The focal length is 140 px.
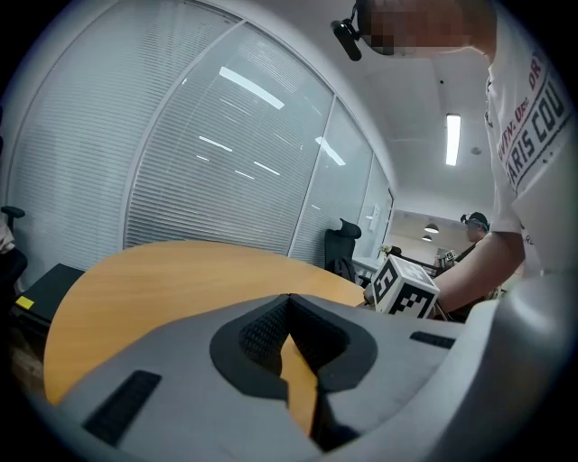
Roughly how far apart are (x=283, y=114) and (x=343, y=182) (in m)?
0.912

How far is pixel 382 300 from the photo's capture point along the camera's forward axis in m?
0.140

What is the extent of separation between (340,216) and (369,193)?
0.883 m

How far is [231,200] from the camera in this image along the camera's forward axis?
74.5 cm

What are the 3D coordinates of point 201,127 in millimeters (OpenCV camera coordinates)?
(-453, -535, 543)

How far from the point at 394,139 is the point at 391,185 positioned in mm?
1017

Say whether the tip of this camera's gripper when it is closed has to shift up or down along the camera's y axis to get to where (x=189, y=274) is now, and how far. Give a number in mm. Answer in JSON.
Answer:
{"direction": "down", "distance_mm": 76}

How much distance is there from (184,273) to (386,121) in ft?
11.671

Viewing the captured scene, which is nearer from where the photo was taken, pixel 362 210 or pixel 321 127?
pixel 321 127

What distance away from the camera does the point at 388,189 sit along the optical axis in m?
2.587

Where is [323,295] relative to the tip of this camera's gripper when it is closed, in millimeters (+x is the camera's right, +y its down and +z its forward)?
(119, 184, 342)

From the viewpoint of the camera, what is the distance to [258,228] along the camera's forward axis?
2.934ft

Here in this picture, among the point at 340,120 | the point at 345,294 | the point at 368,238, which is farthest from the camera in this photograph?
the point at 368,238

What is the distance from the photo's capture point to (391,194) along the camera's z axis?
2784 mm

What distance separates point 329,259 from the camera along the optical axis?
125.5cm

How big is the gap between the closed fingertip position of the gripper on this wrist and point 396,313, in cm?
12.5

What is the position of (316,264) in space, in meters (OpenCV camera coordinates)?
(0.293, 0.370, 1.378)

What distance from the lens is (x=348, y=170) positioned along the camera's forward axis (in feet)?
4.534

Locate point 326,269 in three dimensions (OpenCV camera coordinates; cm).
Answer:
(35.7, 37.5, 122.3)

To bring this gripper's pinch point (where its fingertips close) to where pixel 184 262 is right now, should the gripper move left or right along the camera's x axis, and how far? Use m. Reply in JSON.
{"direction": "left", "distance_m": 0.356}

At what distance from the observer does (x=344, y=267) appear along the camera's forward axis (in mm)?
1199

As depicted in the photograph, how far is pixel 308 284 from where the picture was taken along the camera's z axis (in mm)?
522

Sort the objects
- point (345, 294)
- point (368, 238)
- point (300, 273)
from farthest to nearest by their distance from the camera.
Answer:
1. point (368, 238)
2. point (300, 273)
3. point (345, 294)

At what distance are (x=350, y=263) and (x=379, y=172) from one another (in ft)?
5.945

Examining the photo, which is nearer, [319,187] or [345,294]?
[345,294]

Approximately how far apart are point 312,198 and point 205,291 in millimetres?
1017

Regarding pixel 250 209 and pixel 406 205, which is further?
pixel 406 205
